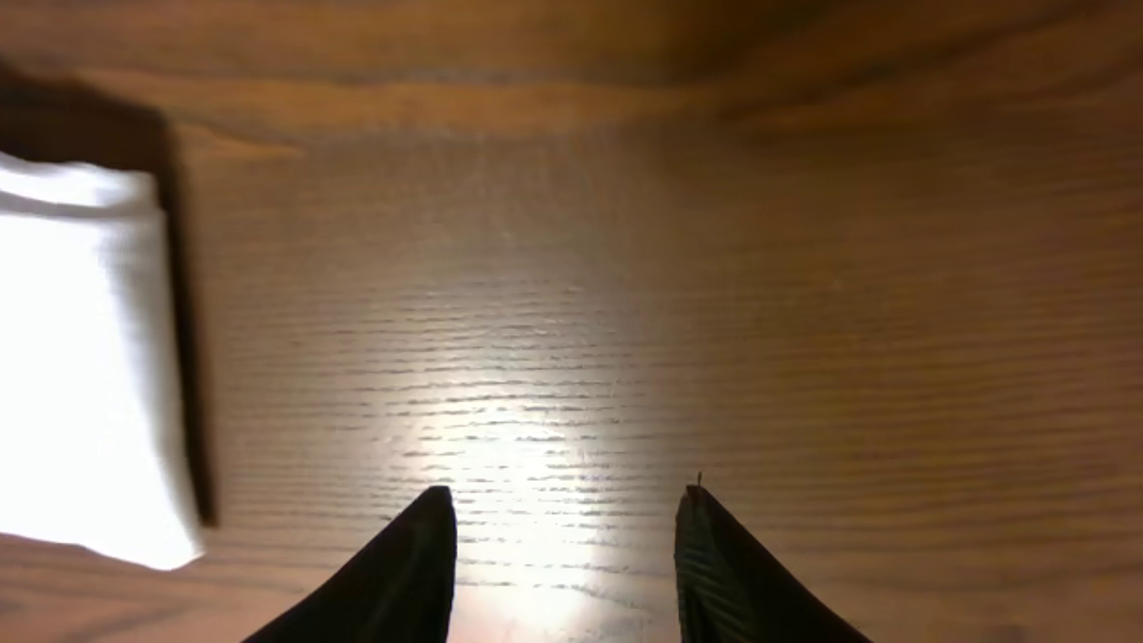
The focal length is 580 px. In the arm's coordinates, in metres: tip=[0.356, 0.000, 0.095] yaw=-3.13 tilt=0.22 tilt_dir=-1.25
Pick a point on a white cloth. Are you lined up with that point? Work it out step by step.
White cloth: pixel (93, 458)
Going straight down, the gripper lands at: (588, 353)
Gap right in the picture ≈ -0.187 m
Gap up in the picture ≈ -0.045 m
Picture right, in the arm's axes = (cos(yaw), sin(yaw)) = (cos(-3.13), sin(-3.13)) = (-1.000, -0.012)
Picture up, in the arm's axes = (-sin(yaw), cos(yaw)) = (0.012, -1.000)
Move = gap right × picture right + gap up × picture up = -0.187 × (-1.000, -0.012) + (-0.045) × (0.012, -1.000) = (0.186, 0.047) m
Goal = tip + move = (0.356, 0.000) + (0.186, 0.047) = (0.542, 0.047) m
Length of the move = √(0.186² + 0.047²) = 0.192 m
Lined up (within 0.02 m)? 0.192 ≥ 0.02, so no
